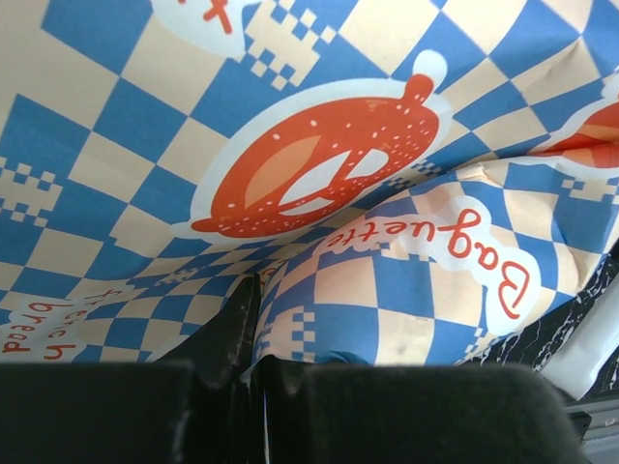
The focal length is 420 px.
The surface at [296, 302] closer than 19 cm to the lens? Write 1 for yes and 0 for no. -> 1
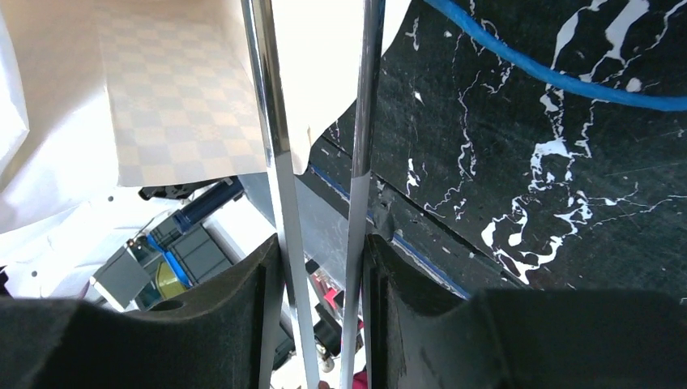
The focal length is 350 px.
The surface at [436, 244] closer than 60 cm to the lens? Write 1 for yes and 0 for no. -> 1
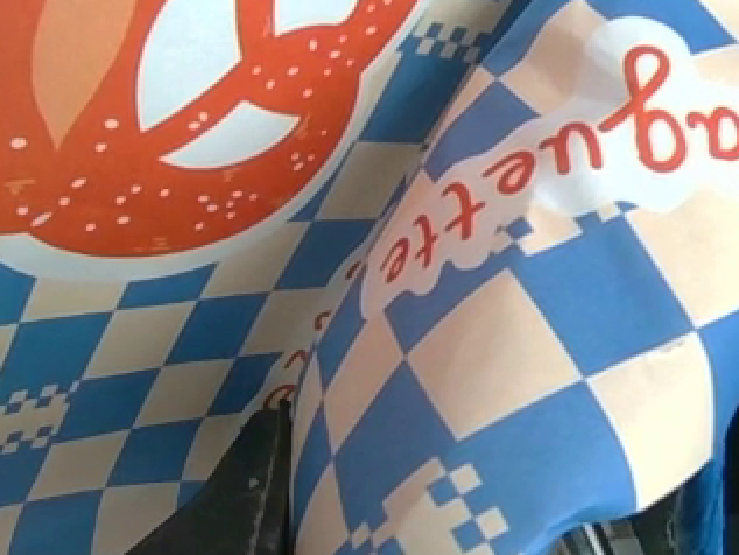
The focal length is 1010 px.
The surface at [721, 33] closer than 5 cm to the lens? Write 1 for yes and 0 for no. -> 0
